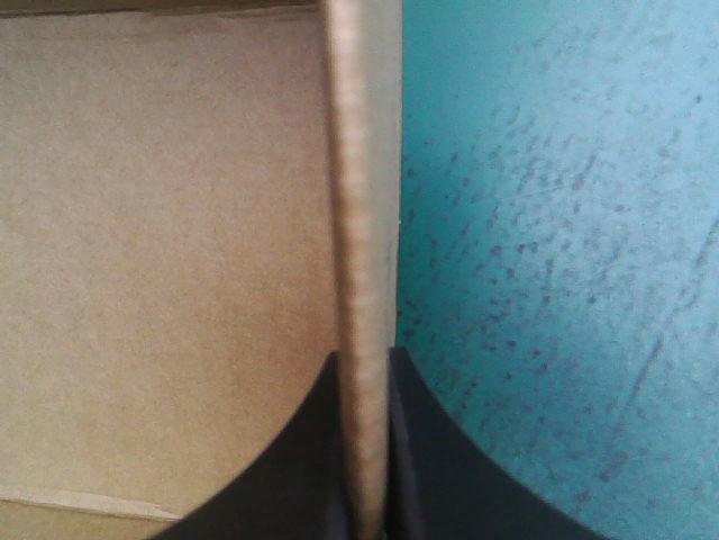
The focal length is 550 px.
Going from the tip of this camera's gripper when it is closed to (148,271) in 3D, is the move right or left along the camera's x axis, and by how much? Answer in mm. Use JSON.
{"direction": "left", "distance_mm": 68}

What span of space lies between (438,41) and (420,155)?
0.05 metres

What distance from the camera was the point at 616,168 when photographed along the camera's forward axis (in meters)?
0.21

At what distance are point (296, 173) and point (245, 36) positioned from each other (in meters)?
0.04

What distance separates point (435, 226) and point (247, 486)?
0.17m

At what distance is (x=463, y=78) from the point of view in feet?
0.78

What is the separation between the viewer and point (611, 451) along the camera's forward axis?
20.3cm

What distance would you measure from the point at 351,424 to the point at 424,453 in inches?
0.55

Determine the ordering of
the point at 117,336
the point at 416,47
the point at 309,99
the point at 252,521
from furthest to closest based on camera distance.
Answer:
the point at 416,47, the point at 117,336, the point at 309,99, the point at 252,521

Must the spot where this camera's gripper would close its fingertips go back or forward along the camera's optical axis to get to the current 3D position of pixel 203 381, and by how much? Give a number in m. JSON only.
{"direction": "forward", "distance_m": 0.061}

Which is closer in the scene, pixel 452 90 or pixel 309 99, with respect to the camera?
pixel 309 99

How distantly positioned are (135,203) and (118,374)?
0.06 meters

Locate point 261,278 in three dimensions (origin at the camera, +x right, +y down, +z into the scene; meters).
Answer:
(-0.030, 0.011, 0.172)

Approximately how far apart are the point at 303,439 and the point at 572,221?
0.17 metres

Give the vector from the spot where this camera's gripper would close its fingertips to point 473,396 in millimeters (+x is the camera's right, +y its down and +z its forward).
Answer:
(44, 28, 98)

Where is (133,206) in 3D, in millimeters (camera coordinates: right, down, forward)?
(-69, -11, 172)

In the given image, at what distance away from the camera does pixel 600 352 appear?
8.18 inches

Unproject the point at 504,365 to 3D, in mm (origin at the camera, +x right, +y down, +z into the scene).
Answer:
(57, 47, 218)

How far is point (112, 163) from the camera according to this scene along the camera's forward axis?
0.556ft

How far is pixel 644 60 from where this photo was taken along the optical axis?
216mm

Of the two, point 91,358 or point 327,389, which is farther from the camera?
point 91,358

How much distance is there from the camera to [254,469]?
7.5 cm

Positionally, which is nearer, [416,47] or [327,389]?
[327,389]

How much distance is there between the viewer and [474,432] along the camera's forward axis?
218 mm

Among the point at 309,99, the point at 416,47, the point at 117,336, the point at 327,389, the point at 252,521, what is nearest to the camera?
the point at 252,521

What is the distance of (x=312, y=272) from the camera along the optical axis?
0.557 ft

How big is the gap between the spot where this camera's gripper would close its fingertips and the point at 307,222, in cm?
6.1
